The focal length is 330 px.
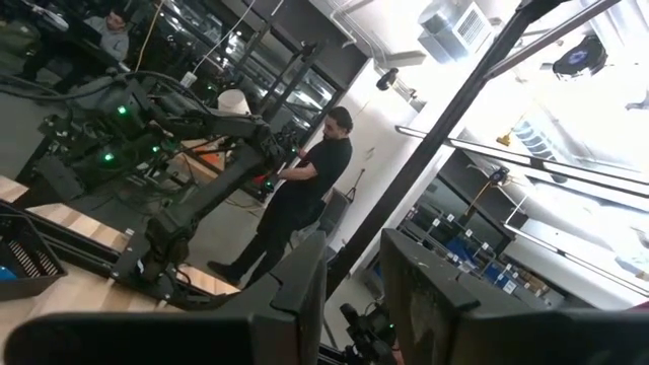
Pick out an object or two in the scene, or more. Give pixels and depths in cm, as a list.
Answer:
- person (294, 193): 247.8 cm

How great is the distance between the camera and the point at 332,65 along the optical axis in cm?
487.7

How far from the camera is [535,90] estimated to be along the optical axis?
316.7 centimetres

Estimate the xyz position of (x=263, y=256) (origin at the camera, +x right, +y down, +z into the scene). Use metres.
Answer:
(-0.502, 0.553, 2.594)

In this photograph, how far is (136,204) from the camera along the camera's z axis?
2518 mm

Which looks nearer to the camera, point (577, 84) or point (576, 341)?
point (576, 341)

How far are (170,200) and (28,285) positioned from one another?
8.581ft

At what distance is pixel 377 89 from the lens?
16.486 feet

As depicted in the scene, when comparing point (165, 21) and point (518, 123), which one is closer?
point (518, 123)

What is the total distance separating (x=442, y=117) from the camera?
0.761 m

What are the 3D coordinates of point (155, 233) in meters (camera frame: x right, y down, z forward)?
(-0.345, 0.096, 0.660)

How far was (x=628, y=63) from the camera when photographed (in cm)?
176.9

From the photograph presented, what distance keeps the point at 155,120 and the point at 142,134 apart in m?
0.028

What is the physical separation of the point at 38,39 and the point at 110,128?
171.42 inches

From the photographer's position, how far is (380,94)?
5.035 m

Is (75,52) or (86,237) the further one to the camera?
(75,52)

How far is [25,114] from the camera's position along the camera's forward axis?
3083mm

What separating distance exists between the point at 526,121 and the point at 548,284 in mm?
3003
